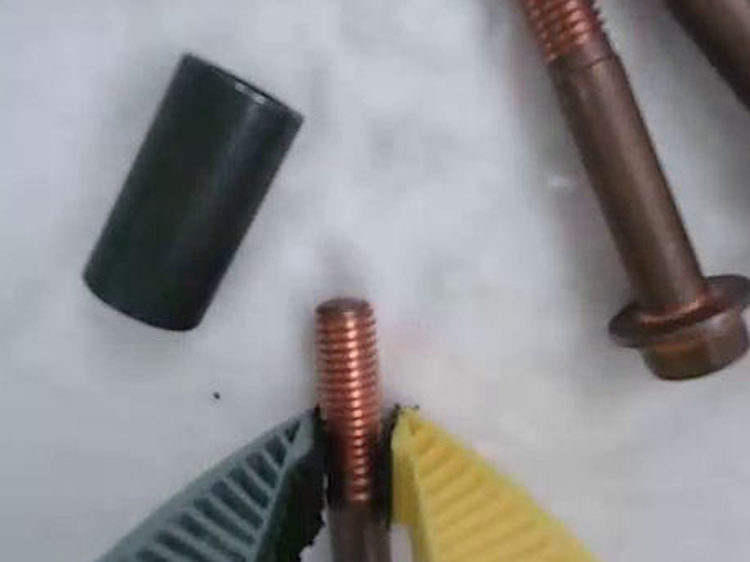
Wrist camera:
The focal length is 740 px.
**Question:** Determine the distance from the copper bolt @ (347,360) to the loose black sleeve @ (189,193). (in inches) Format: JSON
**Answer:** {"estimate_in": 1.4}

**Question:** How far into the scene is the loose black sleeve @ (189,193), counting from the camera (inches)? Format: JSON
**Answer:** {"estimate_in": 4.0}

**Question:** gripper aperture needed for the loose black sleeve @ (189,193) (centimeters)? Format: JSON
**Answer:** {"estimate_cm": 1.9}

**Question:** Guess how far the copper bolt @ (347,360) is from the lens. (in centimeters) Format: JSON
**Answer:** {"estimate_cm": 11.4}

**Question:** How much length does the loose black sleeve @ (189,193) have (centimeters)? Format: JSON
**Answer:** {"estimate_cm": 3.6}

